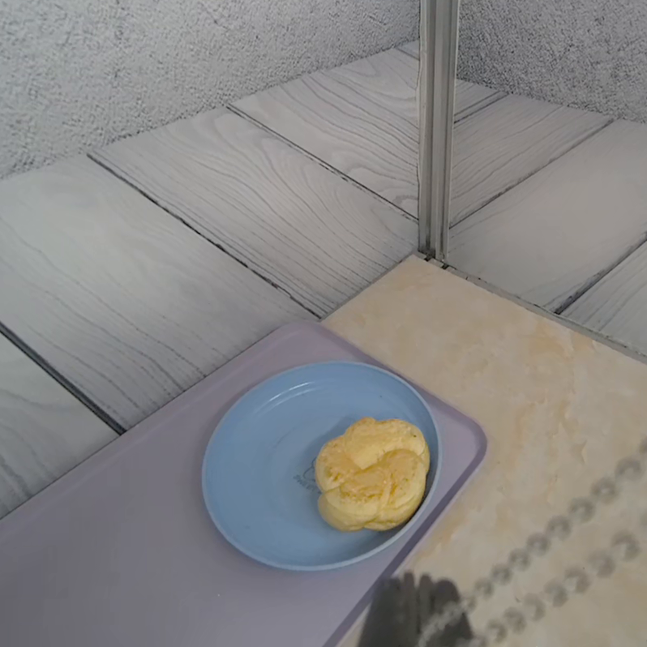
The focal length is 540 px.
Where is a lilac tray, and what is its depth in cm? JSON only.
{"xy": [101, 622], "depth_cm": 37.2}
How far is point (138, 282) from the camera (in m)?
0.496
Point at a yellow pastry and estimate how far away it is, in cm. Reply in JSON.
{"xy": [372, 463], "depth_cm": 43.2}
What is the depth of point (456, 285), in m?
0.666
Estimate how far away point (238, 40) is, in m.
0.763
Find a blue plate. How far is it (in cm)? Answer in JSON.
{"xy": [302, 405], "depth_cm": 50.9}
